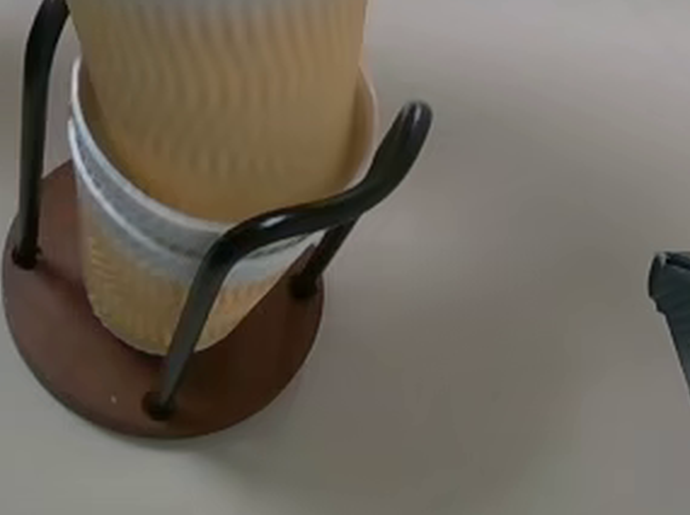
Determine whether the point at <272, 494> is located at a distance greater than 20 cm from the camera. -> yes
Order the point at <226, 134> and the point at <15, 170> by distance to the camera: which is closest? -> the point at <226, 134>
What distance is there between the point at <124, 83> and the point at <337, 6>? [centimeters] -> 4.5 cm
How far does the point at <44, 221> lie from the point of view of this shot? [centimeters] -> 31.0 cm
